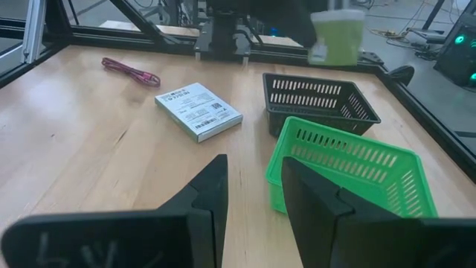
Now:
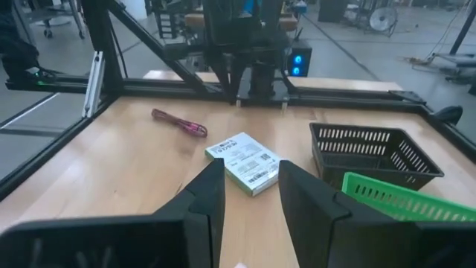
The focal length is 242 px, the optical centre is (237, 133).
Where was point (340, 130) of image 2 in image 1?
[293, 82]
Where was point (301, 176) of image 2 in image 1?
on the gripper
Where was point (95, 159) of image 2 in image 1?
[33, 105]
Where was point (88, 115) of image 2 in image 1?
[28, 61]
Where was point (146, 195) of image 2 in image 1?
[87, 139]
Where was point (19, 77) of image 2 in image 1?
out of view
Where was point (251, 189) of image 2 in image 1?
[197, 134]
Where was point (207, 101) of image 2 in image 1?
[166, 53]
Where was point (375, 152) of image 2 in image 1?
[327, 105]
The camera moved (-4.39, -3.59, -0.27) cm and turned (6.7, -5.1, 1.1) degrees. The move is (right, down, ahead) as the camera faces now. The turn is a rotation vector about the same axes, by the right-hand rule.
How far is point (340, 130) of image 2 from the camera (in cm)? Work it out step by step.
Same point in image 1: (293, 82)
Lens distortion: small
Without the rotation = (293, 82) rotated by (-6.7, 5.1, -1.1) degrees = (314, 109)
Parallax in x = 314 - 340 = -26 px
Pixels from centre = 314 - 237 = 77 px
Depth = (focal length * move right - pixels from centre * move ahead) / parallax = (242 * (-4.39) - 77 * (-0.27)) / (-26) = (-1062.38 - (-20.79)) / (-26) = -1041.59 / (-26) = 40.1 cm
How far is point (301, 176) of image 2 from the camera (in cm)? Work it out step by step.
Same point in image 1: it moves with the camera, so can't triangulate
Depth by eye ~ 8.7 cm
